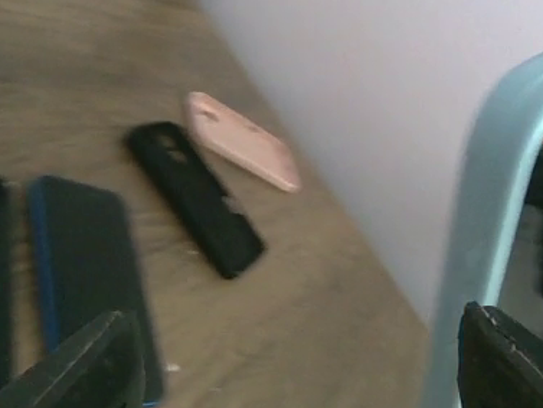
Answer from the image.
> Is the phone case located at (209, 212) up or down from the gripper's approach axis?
down
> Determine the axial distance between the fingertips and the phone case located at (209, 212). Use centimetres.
34.7
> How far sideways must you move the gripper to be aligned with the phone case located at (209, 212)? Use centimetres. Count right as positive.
-7.7
